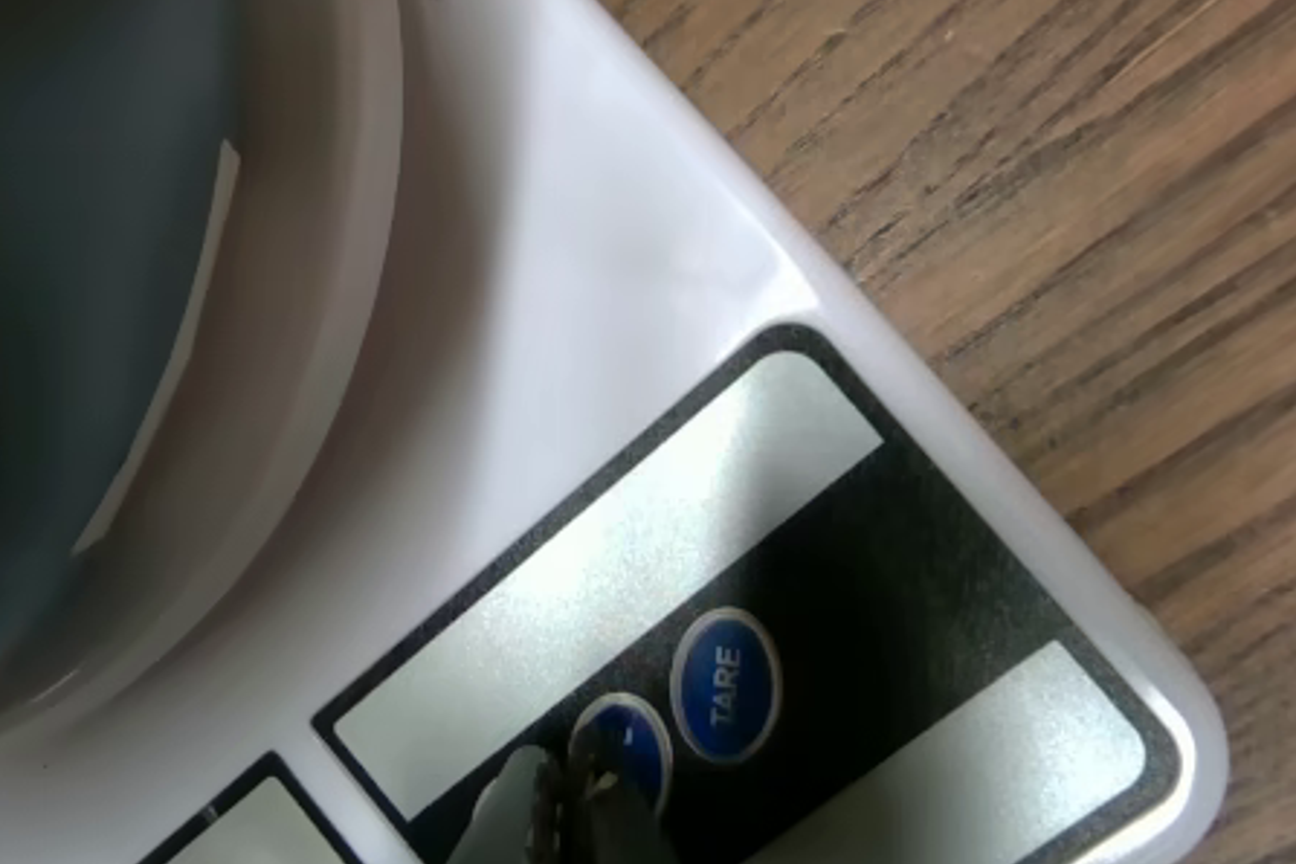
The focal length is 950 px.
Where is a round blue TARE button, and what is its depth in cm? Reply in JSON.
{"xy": [729, 671], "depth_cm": 9.3}
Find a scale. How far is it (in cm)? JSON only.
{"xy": [656, 474], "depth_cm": 9.4}
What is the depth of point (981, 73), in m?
0.106
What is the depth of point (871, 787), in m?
0.091
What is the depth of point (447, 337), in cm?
9.9
